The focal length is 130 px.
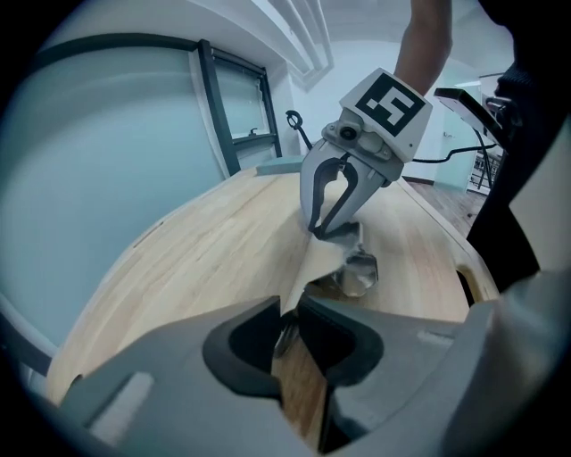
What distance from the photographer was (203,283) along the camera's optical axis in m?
0.148

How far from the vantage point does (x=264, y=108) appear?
127.3 cm

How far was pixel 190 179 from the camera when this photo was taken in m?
0.742

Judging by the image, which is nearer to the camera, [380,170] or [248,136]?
[380,170]

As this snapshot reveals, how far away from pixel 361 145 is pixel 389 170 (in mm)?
42

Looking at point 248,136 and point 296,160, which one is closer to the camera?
point 296,160

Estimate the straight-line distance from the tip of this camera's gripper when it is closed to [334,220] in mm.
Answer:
88

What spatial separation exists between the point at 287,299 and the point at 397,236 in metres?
0.168

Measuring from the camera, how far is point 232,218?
10.57 inches

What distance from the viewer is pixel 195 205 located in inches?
15.29

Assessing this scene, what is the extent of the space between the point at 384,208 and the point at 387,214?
0.021 m

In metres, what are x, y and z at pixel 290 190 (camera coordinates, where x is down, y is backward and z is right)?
(-0.098, -0.334, 0.008)

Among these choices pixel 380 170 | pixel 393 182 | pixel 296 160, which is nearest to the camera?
pixel 380 170

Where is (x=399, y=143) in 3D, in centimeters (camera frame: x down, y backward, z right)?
(-8.2, -9.3, 10.7)

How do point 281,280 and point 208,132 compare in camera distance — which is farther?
point 208,132

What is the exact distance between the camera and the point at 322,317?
6.9 cm

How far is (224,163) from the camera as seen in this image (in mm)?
944

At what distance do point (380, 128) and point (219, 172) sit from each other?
1.114 meters

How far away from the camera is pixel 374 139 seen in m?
0.112

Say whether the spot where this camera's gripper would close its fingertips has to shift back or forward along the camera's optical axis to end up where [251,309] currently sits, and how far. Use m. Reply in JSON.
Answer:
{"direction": "back", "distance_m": 0.035}

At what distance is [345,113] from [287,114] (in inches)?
53.69

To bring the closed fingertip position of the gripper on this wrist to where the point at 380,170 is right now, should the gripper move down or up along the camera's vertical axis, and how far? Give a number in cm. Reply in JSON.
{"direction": "up", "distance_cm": 11.9}

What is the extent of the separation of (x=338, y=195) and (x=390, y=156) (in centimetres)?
16.8

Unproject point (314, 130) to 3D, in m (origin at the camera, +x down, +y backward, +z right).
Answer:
(-1.136, -1.334, 0.313)

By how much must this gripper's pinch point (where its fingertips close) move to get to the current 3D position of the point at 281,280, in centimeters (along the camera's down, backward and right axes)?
(0.3, -3.0, -1.4)

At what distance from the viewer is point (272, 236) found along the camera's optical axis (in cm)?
20.0

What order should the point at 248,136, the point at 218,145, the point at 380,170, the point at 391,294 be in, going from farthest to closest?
the point at 248,136 → the point at 218,145 → the point at 380,170 → the point at 391,294
